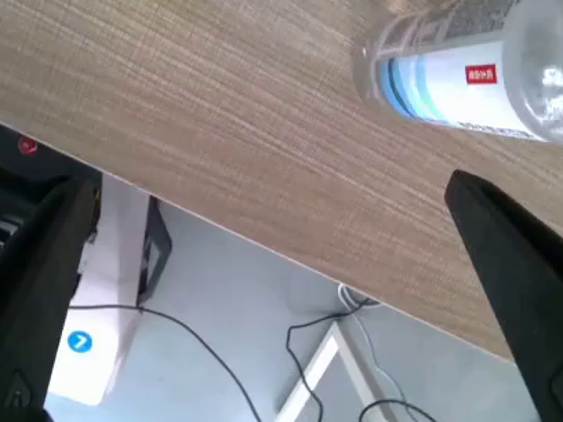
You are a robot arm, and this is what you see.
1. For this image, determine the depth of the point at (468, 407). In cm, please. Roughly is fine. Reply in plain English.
The camera is 128cm from the point at (468, 407).
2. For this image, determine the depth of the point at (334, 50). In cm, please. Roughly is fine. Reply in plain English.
The camera is 27cm from the point at (334, 50).
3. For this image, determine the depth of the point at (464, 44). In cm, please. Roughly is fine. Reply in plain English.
The camera is 16cm from the point at (464, 44).
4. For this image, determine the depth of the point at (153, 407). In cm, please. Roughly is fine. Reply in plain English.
The camera is 113cm from the point at (153, 407).
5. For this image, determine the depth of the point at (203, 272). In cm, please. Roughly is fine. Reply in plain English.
The camera is 107cm from the point at (203, 272).
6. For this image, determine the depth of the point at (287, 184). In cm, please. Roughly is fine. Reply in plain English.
The camera is 29cm from the point at (287, 184).
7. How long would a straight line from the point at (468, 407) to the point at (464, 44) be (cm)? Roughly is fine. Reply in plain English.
I'd say 134cm.
